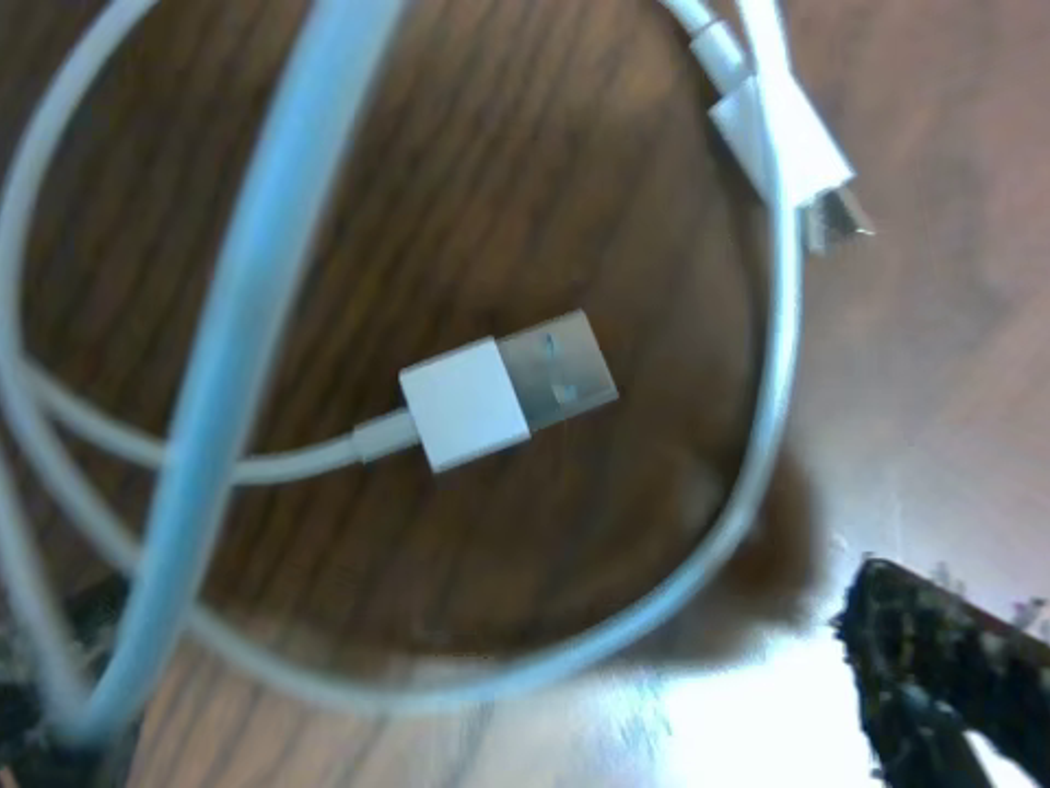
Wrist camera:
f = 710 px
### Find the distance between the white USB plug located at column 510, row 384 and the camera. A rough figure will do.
About 9cm.

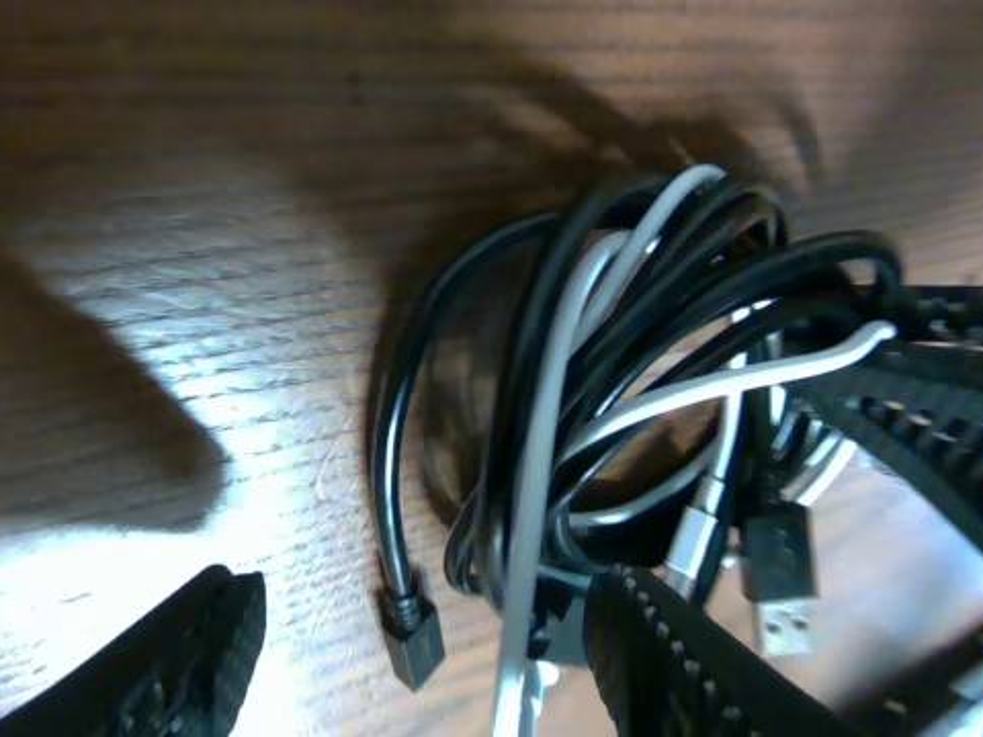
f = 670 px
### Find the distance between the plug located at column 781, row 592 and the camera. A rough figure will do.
About 15cm.

